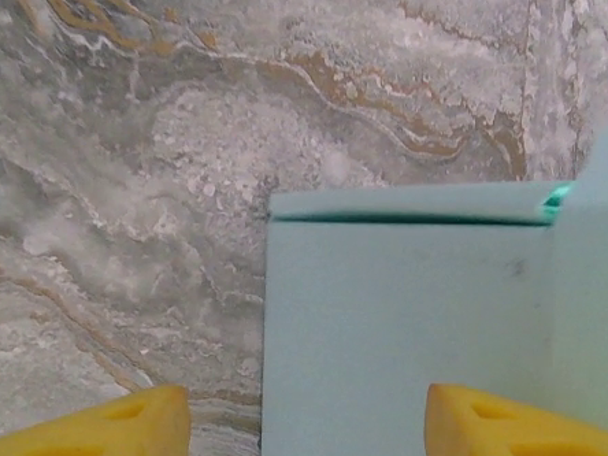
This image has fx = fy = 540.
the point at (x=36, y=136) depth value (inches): 5.5
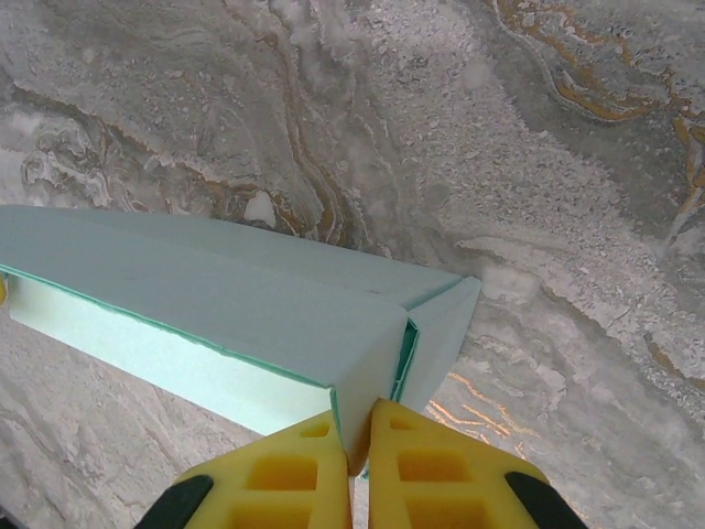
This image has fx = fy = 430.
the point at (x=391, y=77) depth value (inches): 8.0
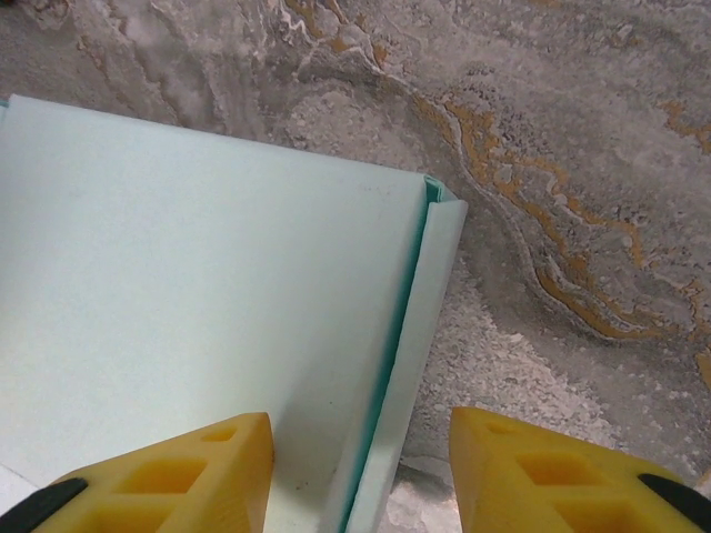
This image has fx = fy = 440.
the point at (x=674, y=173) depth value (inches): 4.4
